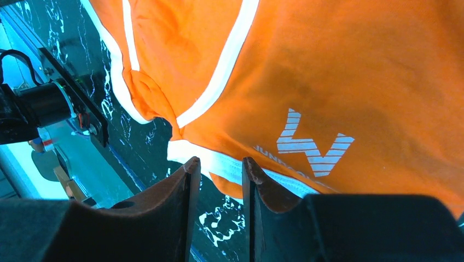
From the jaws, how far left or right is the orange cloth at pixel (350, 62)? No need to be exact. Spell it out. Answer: Right by six centimetres
